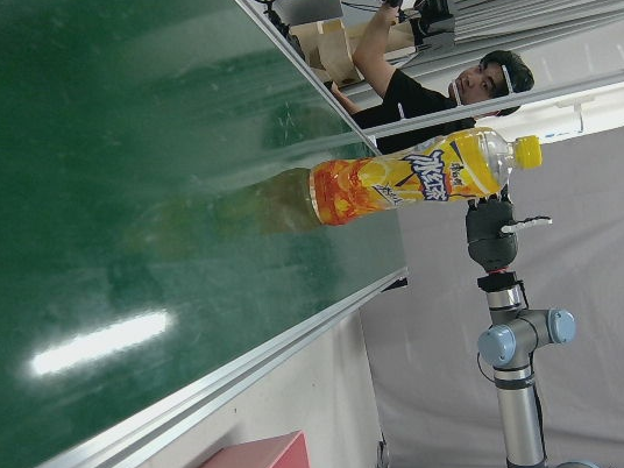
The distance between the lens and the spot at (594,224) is 145 cm.
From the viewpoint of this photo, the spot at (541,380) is 149 cm away.
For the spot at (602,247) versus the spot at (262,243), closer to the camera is the spot at (262,243).
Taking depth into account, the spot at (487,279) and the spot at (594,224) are 47 cm apart.
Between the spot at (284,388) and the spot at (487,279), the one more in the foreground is the spot at (284,388).
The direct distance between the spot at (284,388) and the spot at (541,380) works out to 91 cm.
